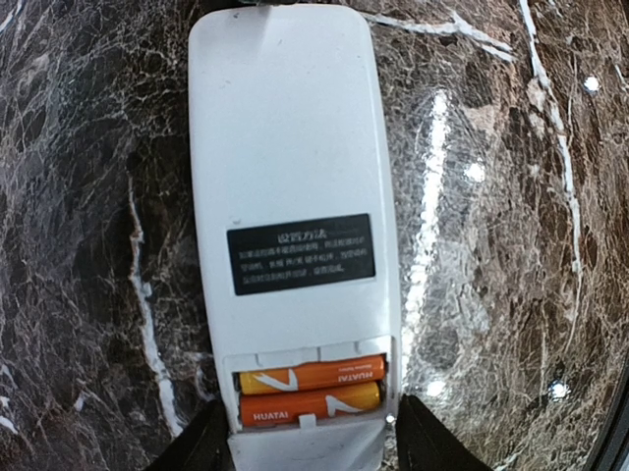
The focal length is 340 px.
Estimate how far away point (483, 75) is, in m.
0.107
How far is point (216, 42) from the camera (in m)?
0.082
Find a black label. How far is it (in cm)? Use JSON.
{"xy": [302, 254], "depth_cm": 8.6}
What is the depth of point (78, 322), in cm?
9.9
